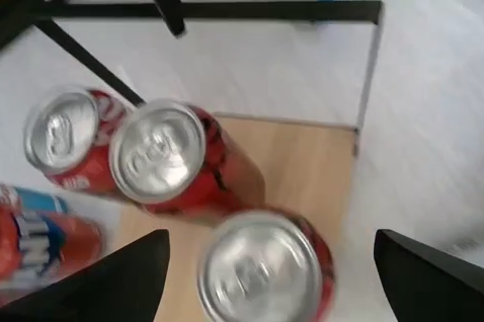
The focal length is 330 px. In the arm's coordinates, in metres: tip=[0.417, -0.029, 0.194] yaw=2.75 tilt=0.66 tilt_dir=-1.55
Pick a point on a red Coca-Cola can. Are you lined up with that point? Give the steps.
Red Coca-Cola can: at (77, 116)
Where the gripper would land if lowered vertically: (285, 248)
Error right in the image ≈ -0.116 m
Error up in the image ≈ 0.077 m
Image right, in the arm's axes = (cos(yaw), sin(yaw)) = (cos(2.75), sin(2.75)) = (-0.924, 0.382)
Image up, in the arm's axes = (-sin(yaw), cos(yaw)) = (-0.382, -0.924)
Move = error right × image right + error up × image up = -0.116 × (-0.924, 0.382) + 0.077 × (-0.382, -0.924) = (0.078, -0.115) m
Target = tip + move = (0.417, -0.029) + (0.078, -0.115) = (0.495, -0.144) m
Distance to move = √(0.078² + (-0.115)²) = 0.139 m
Lined up (within 0.02 m)? 0.139 ≥ 0.02, so no
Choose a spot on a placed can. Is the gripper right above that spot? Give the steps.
Placed can: at (266, 272)
Where the gripper would land if lowered vertically: (285, 248)
Error right in the image ≈ -0.008 m
Error up in the image ≈ -0.010 m
Image right, in the arm's axes = (cos(yaw), sin(yaw)) = (cos(2.75), sin(2.75)) = (-0.924, 0.382)
Image up, in the arm's axes = (-sin(yaw), cos(yaw)) = (-0.382, -0.924)
Move = error right × image right + error up × image up = -0.008 × (-0.924, 0.382) + (-0.010) × (-0.382, -0.924) = (0.011, 0.006) m
Target = tip + move = (0.417, -0.029) + (0.011, 0.006) = (0.428, -0.023) m
Distance to move = √(0.011² + 0.006²) = 0.013 m
Lined up (within 0.02 m)? 0.013 < 0.02, so yes
